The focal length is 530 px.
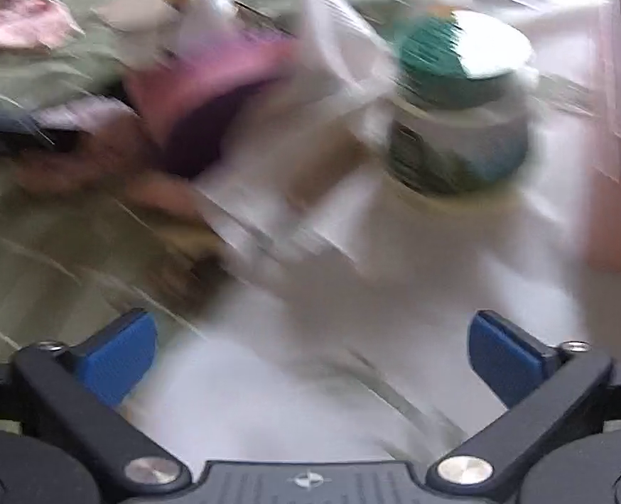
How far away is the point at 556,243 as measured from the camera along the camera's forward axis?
9.32 inches

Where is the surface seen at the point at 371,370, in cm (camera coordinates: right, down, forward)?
(2.4, 4.8, 21.0)

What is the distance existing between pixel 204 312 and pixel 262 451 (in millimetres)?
70

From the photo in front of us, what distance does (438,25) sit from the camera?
0.800ft

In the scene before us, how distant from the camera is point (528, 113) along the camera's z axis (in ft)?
0.760

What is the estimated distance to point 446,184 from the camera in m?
0.245

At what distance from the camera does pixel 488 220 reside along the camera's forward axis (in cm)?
25.3

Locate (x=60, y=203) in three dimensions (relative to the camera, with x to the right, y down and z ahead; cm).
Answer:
(-14.5, -2.5, 28.1)

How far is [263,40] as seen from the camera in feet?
0.822

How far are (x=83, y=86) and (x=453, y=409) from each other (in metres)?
0.321

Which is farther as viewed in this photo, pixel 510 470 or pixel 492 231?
pixel 492 231

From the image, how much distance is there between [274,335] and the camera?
0.225 m

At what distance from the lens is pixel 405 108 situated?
238 mm

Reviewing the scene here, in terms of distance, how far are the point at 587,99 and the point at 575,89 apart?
13 millimetres

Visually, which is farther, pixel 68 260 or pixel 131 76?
pixel 131 76

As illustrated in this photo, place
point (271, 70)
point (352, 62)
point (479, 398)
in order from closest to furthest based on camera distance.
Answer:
point (479, 398)
point (271, 70)
point (352, 62)

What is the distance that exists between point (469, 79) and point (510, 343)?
0.140m

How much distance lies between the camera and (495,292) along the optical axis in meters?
0.224

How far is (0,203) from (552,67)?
38.7cm

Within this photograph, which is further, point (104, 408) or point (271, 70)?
point (271, 70)

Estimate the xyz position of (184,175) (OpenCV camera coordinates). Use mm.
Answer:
(-64, -38, 260)

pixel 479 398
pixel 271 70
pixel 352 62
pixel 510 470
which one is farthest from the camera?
pixel 352 62

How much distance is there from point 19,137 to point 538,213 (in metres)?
0.265
